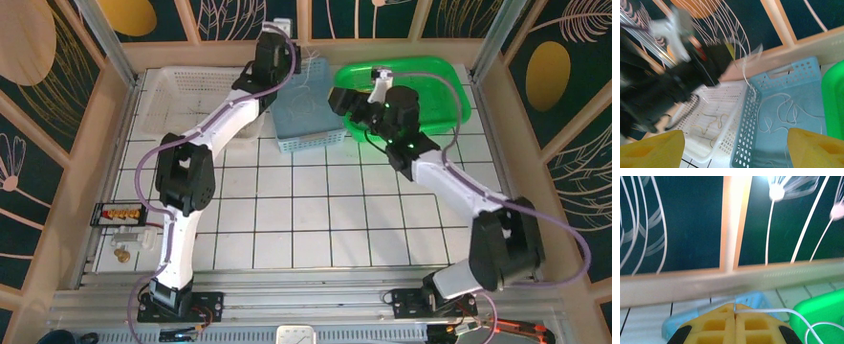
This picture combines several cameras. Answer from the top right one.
The blue basket at pixel x=746, y=129, left of the hand or right of it? Format: JSON
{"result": "right"}

By how much should the gripper move forward to bring its tips level with the blue basket at pixel x=746, y=129? I need it in meters. Format: JSON
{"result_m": 0.216}

